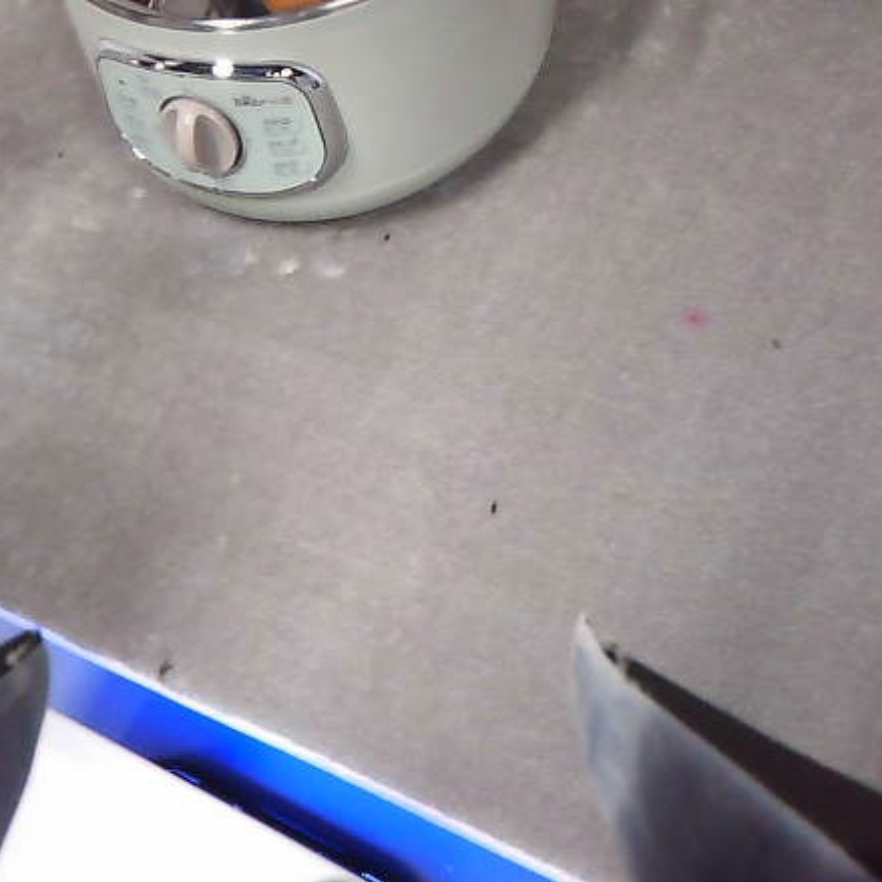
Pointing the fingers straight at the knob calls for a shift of 5.5 centimetres to the left and 6.7 centimetres up.
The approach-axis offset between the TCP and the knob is 33.1 centimetres.
